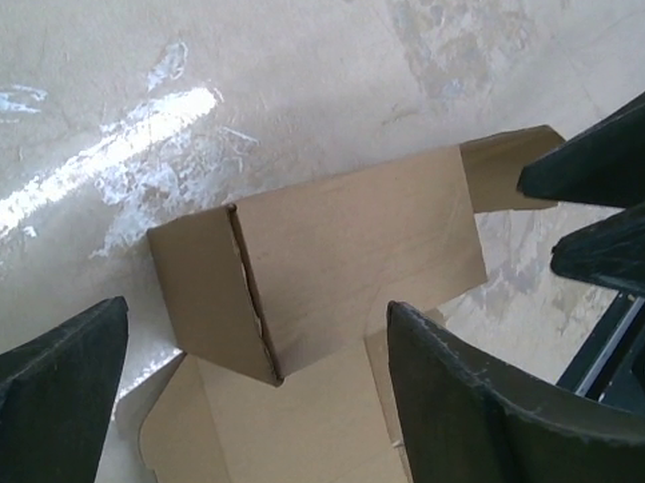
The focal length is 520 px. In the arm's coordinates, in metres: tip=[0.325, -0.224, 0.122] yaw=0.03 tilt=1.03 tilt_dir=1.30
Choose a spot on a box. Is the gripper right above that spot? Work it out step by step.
Box: at (279, 279)
Where the gripper would land: (180, 303)
Gap right in the picture ≈ 0.013 m
Gap up in the picture ≈ 0.010 m
Picture right, in the arm's axes = (cos(yaw), sin(yaw)) = (cos(0.03), sin(0.03)) = (1.000, 0.030)
Picture up, in the arm's axes = (-sin(yaw), cos(yaw)) = (-0.030, 1.000)
Move = gap right × picture right + gap up × picture up = 0.013 × (1.000, 0.030) + 0.010 × (-0.030, 1.000) = (0.013, 0.010) m
Target = tip + move = (0.325, -0.224) + (0.013, 0.010) = (0.338, -0.214) m
Distance to move = √(0.013² + 0.010²) = 0.016 m
Lined up (within 0.02 m)? 0.016 < 0.02, so yes
